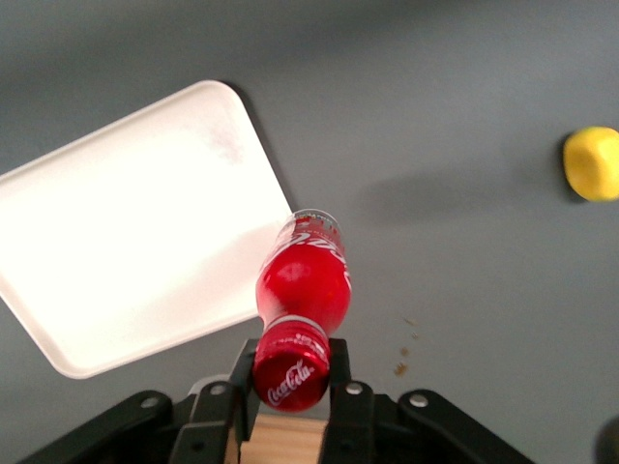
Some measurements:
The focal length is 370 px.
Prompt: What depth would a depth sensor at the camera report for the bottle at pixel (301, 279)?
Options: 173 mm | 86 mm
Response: 173 mm

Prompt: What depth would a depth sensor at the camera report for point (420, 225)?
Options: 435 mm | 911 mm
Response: 435 mm

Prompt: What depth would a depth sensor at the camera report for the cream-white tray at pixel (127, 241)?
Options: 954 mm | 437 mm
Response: 437 mm

